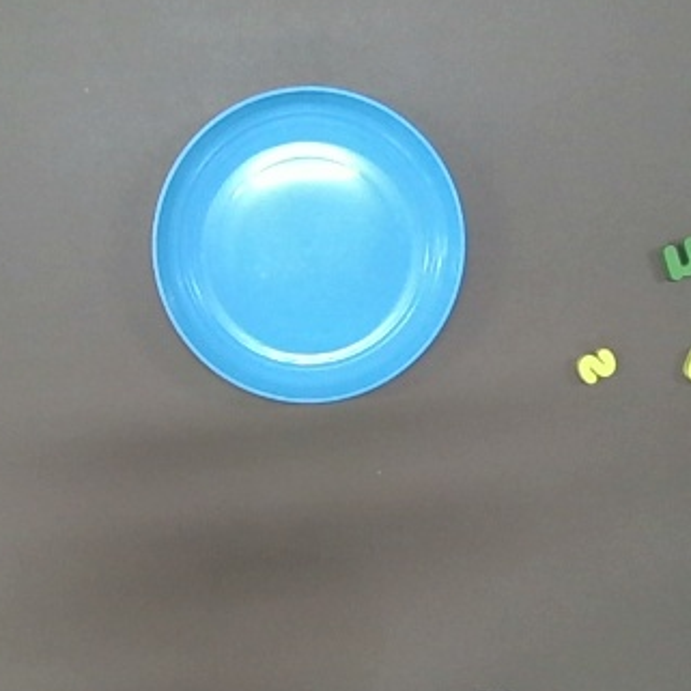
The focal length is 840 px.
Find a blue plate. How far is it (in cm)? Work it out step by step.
Position in the image: (308, 224)
Endpoints: (308, 87), (308, 401)
Apparent size = 401 − 87 = 314 px
Actual size ≈ 19.7 cm
Distance from the camera = focal length × actual size / apparent size = 840 × 19.7 / 314 = 52.7 cm
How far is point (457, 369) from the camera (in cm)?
56.7
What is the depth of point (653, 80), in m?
0.529
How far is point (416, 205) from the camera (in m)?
0.534
